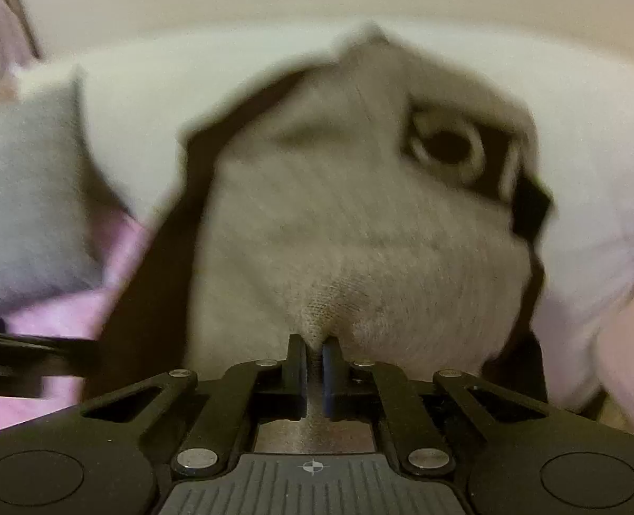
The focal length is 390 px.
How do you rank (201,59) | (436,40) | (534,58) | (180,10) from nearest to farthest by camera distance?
(534,58)
(436,40)
(201,59)
(180,10)

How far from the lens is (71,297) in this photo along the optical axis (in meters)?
0.548

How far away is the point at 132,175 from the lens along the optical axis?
545mm

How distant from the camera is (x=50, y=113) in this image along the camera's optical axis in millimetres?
557

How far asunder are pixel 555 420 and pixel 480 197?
0.176m

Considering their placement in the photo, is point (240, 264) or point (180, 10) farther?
point (180, 10)

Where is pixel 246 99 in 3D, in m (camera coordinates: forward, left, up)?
(0.290, 0.054, 0.122)

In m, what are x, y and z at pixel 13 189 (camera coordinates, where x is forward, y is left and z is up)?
(0.510, 0.498, 0.110)

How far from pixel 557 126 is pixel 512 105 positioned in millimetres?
38

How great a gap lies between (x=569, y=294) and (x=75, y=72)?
2.690 feet

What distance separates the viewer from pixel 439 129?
223mm

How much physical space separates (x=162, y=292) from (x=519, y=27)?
1.249 feet

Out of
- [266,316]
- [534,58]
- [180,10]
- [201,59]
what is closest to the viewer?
[266,316]

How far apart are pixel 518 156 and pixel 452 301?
10.5cm

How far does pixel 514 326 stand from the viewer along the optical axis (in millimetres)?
210

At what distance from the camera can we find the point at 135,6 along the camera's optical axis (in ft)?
1.838

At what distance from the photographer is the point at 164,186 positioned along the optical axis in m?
0.501

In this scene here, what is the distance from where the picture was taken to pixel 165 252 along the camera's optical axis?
0.260 m

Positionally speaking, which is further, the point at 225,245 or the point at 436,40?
the point at 436,40

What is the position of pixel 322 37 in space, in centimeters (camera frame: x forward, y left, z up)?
(36.2, -0.6, 22.4)

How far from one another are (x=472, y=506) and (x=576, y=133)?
0.265m

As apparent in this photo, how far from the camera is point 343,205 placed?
215 millimetres

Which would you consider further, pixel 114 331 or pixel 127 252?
pixel 127 252
